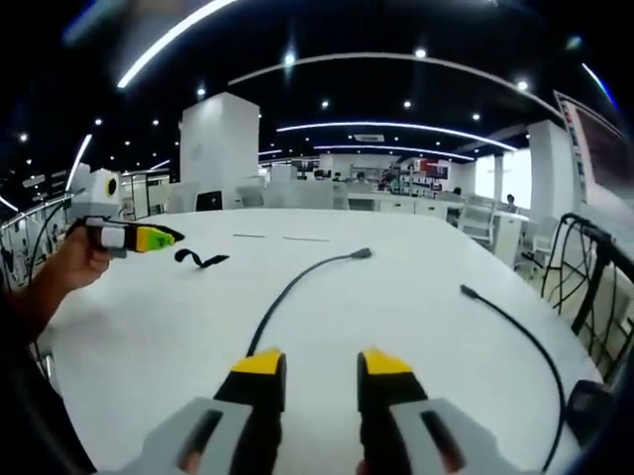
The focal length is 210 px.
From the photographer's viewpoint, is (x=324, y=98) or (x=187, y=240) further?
(x=324, y=98)

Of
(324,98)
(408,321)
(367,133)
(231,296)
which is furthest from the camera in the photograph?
(367,133)

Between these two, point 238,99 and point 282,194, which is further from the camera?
point 238,99

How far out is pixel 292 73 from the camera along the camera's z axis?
7.684ft

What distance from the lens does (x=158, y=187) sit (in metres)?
4.54

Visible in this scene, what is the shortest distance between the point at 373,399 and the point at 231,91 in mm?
3712

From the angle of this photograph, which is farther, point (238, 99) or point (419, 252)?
point (238, 99)

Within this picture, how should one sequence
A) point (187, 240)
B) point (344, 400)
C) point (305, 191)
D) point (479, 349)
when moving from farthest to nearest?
point (305, 191) → point (187, 240) → point (479, 349) → point (344, 400)

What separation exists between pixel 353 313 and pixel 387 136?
616.6 centimetres

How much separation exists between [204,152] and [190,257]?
9.708 ft

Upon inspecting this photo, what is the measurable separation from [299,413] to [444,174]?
5657mm

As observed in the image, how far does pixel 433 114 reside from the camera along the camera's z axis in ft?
11.06

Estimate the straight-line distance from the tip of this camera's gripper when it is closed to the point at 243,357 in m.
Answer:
0.09

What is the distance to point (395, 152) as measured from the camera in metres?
5.14

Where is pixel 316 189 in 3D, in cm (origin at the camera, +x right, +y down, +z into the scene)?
(-1.8, -37.0, 122.5)

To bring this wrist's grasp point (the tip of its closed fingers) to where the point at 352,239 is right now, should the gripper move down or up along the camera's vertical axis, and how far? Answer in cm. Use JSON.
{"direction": "up", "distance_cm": 8.2}

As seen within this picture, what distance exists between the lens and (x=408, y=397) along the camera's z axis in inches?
2.27

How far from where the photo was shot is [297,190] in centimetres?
124.7

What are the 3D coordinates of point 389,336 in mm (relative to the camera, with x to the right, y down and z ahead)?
(69, 86, 185)

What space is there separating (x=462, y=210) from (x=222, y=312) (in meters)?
2.50

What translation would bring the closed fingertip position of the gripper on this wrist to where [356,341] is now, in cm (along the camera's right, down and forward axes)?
(2.3, 3.1, 5.3)

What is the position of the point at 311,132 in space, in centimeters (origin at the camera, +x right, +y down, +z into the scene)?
(-22.8, -342.1, 530.4)

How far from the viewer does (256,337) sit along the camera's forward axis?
7.09 inches

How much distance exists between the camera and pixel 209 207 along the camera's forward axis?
100.55 inches

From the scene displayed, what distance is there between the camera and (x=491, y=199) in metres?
1.72

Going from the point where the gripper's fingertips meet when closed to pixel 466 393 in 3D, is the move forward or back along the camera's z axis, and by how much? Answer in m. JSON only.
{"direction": "back", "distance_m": 0.025}

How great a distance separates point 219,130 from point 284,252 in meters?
2.94
